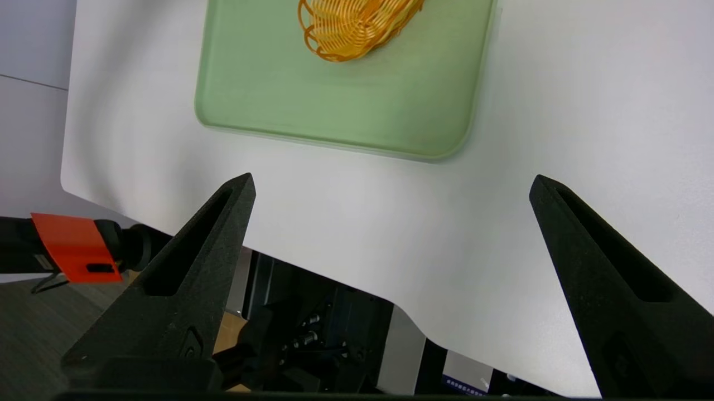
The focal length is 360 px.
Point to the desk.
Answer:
(357, 223)

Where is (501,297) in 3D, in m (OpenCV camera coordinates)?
(0.120, 0.081, 0.306)

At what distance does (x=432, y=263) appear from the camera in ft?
1.108

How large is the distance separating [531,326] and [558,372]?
39 millimetres

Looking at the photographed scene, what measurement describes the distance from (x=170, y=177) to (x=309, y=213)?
10.55 inches

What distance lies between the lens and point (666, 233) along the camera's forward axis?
25.3cm

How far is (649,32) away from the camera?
260 mm

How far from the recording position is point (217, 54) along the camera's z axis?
1.606ft

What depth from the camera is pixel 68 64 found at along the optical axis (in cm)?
73.1

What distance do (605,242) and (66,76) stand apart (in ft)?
3.153

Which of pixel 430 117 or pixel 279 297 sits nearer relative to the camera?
pixel 430 117

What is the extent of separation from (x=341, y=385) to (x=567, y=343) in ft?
1.112

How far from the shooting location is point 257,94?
45.1cm

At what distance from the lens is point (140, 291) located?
73mm

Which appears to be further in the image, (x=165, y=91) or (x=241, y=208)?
(x=165, y=91)

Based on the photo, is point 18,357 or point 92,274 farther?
point 18,357

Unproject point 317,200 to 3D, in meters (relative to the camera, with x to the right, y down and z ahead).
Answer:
(-0.047, -0.002, 0.404)

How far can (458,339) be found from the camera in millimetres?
324
